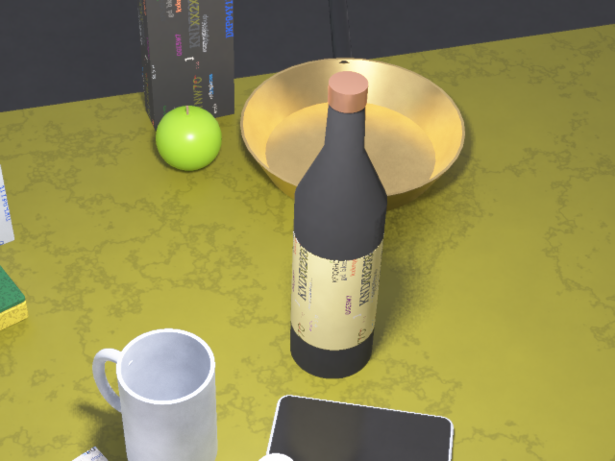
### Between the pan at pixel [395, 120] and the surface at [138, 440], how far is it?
Approx. 1.8 ft.

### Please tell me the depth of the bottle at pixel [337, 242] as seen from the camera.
Approx. 3.1 ft.

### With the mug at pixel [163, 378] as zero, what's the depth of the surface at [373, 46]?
Approx. 5.9 ft.

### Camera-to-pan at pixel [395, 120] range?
Approx. 4.4 ft.

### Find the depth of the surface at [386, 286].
Approx. 3.8 ft.

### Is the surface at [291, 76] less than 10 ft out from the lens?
Yes.

